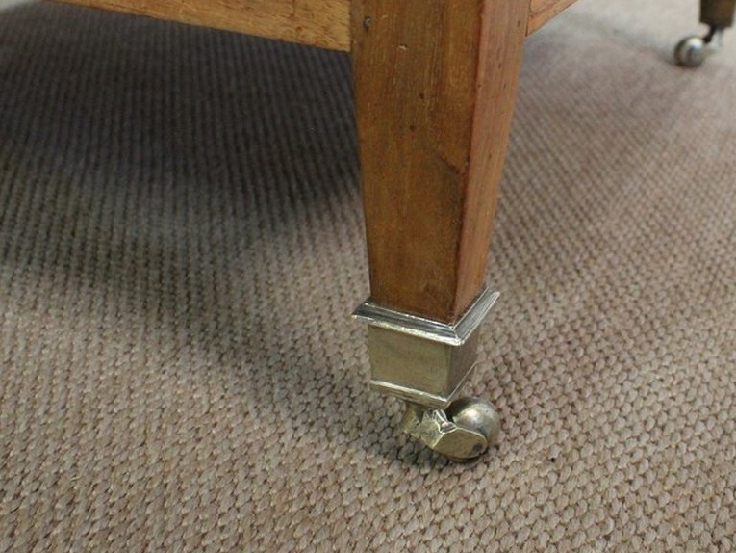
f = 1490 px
How wide is the brass caster at pixel <454, 427> from the gripper's point of view?
=> 0.8 inches
I'm curious how wide the square brass shoe at pixel <422, 351> is.
1. 4.6 inches
2. 1.3 inches
3. 2.4 inches
4. 0.7 inches
=> 2. 1.3 inches
how far away is the square brass shoe at pixel <422, 351> from the camera in this shot
1. 12.6 inches
2. 20.6 inches
3. 7.8 inches
=> 2. 20.6 inches
